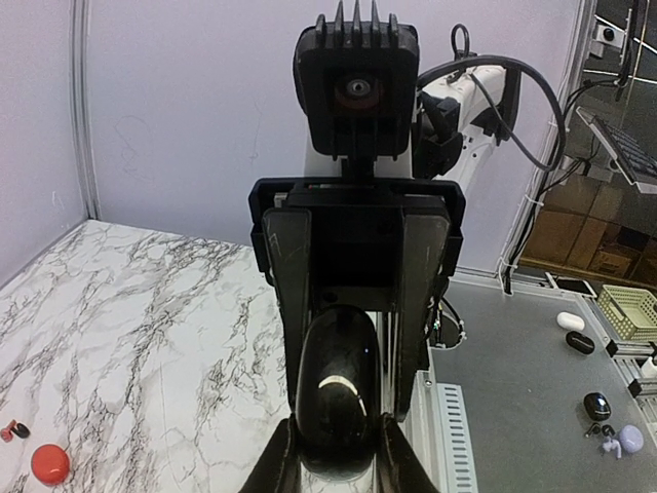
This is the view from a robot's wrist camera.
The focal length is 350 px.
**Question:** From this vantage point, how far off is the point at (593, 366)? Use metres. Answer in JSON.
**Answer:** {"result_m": 0.504}

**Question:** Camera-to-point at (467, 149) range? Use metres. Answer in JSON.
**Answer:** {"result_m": 0.432}

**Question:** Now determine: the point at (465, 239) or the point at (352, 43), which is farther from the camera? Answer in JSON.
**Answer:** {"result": "point at (465, 239)"}

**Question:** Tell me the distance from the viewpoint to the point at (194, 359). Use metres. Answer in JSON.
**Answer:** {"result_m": 0.435}

